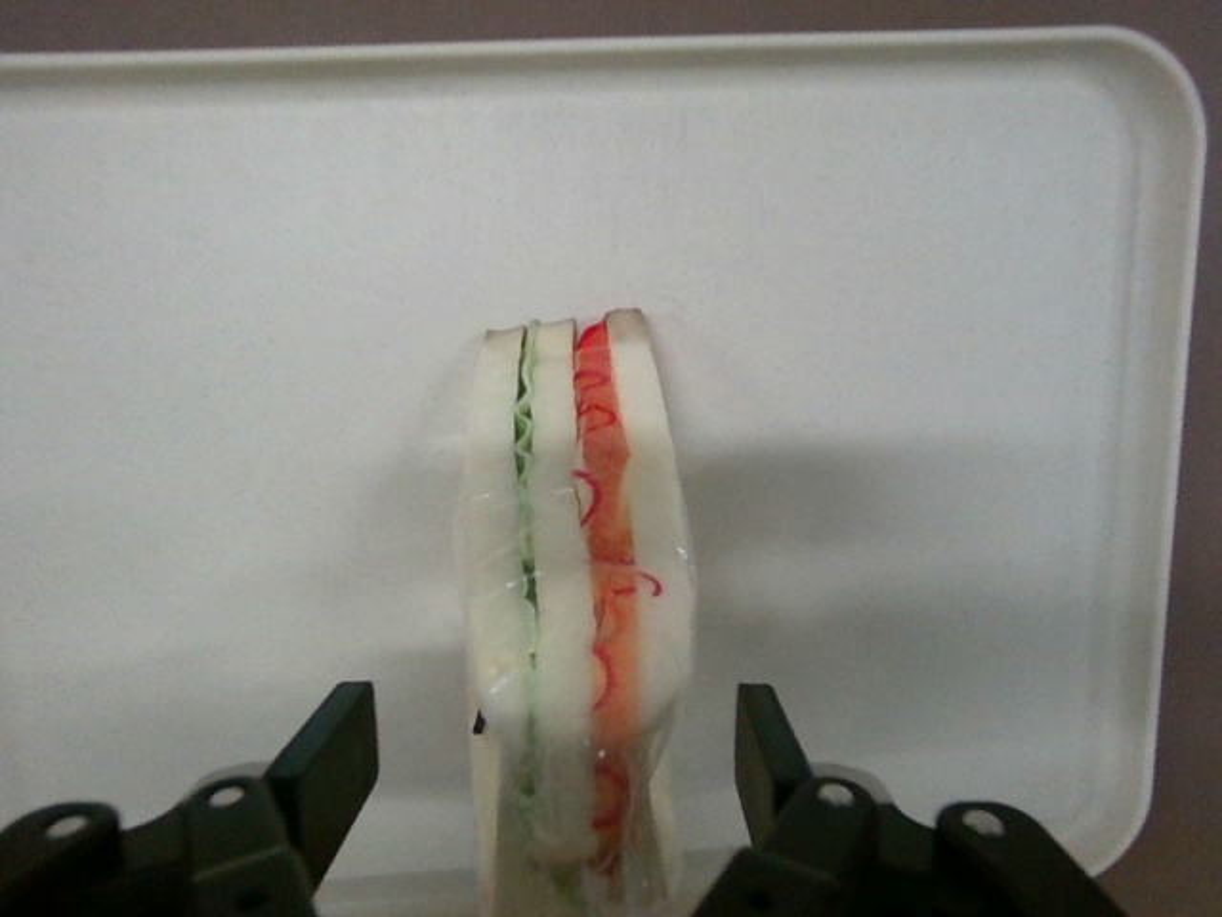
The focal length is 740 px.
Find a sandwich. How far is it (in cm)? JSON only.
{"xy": [579, 612], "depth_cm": 14.6}
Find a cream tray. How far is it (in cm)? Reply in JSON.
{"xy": [917, 287], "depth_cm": 21.7}
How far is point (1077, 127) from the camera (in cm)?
21.3
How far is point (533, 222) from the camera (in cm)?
20.7
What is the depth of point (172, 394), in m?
0.21
